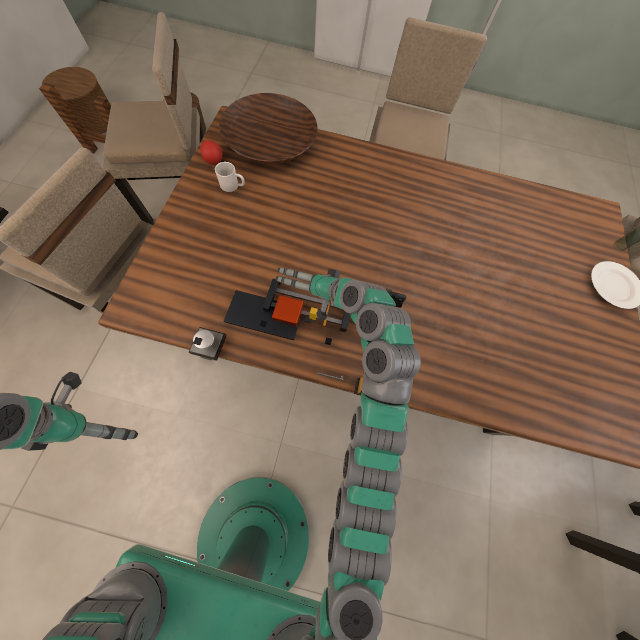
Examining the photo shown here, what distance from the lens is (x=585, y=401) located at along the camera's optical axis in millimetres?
1033

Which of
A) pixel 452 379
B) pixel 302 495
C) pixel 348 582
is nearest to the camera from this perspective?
pixel 348 582

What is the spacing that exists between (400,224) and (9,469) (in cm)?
228.5

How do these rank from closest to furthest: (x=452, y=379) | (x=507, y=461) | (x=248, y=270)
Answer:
(x=452, y=379) → (x=248, y=270) → (x=507, y=461)

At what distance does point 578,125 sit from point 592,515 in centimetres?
334.6

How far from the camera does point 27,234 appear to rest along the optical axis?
97.8 cm

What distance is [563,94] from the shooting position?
9.005 ft

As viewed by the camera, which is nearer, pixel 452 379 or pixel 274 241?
pixel 452 379

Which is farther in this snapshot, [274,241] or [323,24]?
[323,24]

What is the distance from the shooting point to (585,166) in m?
2.611

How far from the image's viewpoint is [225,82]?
8.740 feet

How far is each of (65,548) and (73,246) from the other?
56.39 inches

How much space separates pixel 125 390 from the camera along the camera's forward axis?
1.667 m

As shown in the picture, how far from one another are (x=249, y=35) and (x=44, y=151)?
87.38 inches

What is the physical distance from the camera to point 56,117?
2.366 meters

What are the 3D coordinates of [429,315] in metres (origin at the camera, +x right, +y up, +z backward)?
(0.418, 0.017, -1.108)

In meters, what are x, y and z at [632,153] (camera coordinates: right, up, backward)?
(2.925, 1.558, -2.720)

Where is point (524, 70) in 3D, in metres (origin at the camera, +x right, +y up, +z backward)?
(1.869, 2.280, -2.656)

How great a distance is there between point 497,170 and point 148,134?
8.732 ft

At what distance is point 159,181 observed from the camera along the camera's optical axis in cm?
221.1

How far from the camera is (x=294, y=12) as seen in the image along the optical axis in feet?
8.795

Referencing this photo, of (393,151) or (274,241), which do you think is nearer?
(274,241)

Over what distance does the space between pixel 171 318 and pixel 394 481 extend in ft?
2.900
